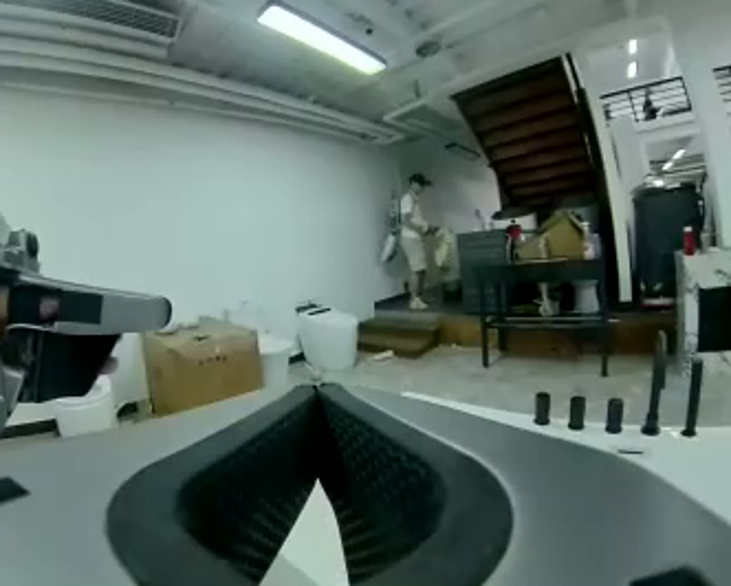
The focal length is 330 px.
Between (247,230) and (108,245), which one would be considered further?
(247,230)

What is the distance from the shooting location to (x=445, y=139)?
5.004 m

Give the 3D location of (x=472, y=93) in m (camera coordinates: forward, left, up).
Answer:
(3.447, -1.342, 2.282)

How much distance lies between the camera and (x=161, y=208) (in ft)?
7.646

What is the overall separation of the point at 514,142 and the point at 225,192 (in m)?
3.728

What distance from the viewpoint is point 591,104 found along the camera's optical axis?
259.5 centimetres

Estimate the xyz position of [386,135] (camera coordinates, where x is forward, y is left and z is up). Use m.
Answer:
(4.168, -0.326, 2.099)

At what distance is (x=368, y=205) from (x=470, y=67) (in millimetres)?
2168

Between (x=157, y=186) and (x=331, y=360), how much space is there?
2.240 meters

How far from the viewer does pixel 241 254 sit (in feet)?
9.678

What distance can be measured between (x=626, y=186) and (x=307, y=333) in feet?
11.214

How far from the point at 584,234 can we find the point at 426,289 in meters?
2.169

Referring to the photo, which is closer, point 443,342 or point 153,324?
point 153,324

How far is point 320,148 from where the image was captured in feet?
12.198

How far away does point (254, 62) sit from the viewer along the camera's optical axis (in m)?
2.463

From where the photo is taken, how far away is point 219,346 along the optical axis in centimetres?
196.3

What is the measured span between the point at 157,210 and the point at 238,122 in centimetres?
125.0

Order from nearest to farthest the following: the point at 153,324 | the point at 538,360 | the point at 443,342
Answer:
1. the point at 153,324
2. the point at 538,360
3. the point at 443,342

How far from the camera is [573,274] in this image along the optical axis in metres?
2.386

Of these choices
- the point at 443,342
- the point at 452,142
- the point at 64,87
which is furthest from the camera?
the point at 452,142

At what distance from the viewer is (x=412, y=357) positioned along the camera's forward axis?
3.434 metres

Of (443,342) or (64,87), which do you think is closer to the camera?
(64,87)

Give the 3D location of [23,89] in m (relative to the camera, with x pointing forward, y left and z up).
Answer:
(1.331, 2.450, 1.339)
